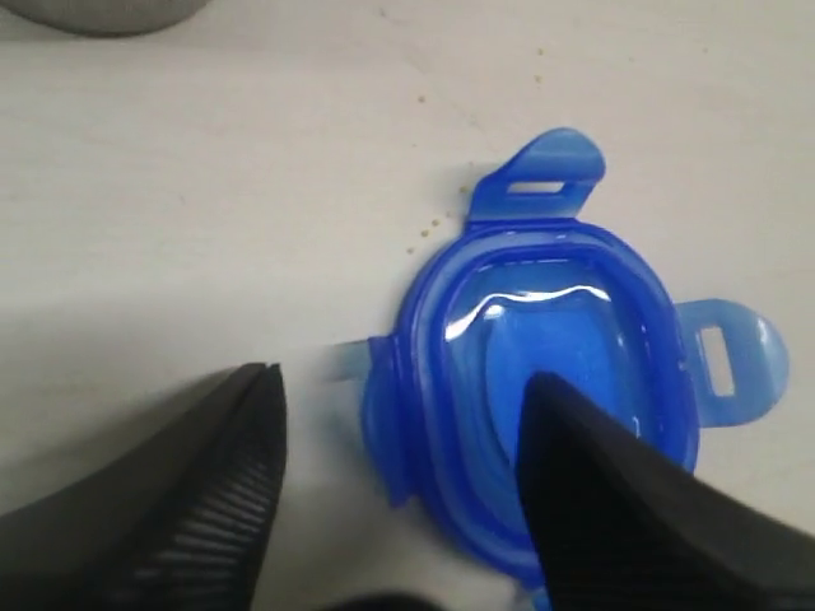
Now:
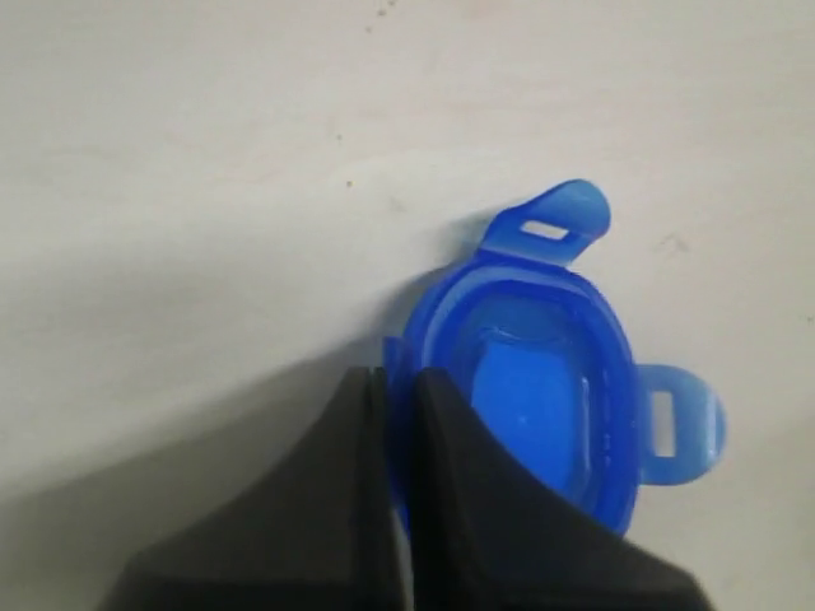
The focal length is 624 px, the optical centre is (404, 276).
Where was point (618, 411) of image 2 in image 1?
moved
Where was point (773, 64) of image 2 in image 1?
[809, 300]
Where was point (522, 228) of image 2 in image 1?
moved
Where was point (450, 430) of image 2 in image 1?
on the gripper
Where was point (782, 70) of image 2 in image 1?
out of view
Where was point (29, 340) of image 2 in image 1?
out of view
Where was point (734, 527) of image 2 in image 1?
out of view
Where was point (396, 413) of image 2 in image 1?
on the gripper
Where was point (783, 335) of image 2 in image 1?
out of view
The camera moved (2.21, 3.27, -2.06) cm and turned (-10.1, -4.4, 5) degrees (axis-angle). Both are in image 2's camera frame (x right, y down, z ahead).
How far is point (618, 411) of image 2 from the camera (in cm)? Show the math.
In image 1: it moved, so can't triangulate
Estimated depth ≈ 16.2 cm
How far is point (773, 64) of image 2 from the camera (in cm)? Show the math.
In image 1: (809, 300)
Lens distortion: small
Without the rotation = (809, 300) rotated by (10.1, 4.4, -5) degrees = (883, 147)
Disparity in x = 883 - 773 = 110 px
Pixels from centre = 883 - 404 = 479 px
Depth = (focal length · move right - pixels from centre · move ahead) / disparity = (624 · 2.21 - 479 · (-2.06)) / 110 = (1379.04 - (-986.74)) / 110 = 2365.78 / 110 = 21.5 cm
